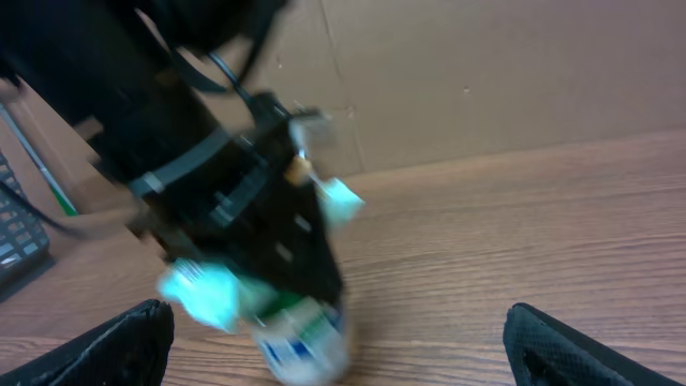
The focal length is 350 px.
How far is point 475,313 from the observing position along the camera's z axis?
0.311 metres

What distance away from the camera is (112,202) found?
0.906 meters

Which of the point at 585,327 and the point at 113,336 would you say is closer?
the point at 113,336

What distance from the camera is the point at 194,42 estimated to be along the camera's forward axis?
0.168 m

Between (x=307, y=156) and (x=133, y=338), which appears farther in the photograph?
(x=307, y=156)

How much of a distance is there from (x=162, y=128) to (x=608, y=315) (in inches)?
13.51

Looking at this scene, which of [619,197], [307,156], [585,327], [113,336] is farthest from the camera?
[619,197]

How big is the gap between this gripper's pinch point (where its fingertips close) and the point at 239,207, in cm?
8.4

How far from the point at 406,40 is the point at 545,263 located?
0.370 m

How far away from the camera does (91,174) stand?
2.884ft

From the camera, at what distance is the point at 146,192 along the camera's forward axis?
0.531 ft

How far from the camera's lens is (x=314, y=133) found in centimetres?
23.2

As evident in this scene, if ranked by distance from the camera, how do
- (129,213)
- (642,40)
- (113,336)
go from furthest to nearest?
(129,213) → (642,40) → (113,336)

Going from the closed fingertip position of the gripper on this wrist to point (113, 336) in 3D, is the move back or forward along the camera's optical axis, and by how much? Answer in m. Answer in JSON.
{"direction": "back", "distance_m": 0.023}

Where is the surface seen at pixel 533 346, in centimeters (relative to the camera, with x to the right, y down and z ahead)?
(4.5, 3.7, 8.1)

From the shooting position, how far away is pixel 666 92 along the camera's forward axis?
18.86 inches

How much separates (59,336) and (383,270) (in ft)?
1.398

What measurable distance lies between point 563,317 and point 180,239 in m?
0.297

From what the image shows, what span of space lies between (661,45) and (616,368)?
0.591m

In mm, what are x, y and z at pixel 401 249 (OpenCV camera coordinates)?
(74, 70, 421)

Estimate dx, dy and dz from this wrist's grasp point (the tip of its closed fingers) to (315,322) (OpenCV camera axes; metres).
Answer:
(-0.015, 0.050, 0.130)

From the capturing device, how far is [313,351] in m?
0.232

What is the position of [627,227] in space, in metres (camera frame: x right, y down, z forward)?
(0.296, 0.037, 0.354)

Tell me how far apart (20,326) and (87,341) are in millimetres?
608

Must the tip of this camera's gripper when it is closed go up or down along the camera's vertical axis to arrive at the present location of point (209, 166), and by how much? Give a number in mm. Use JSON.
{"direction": "up", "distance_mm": 47}

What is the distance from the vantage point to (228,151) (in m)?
0.178

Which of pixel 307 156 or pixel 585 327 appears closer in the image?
pixel 307 156
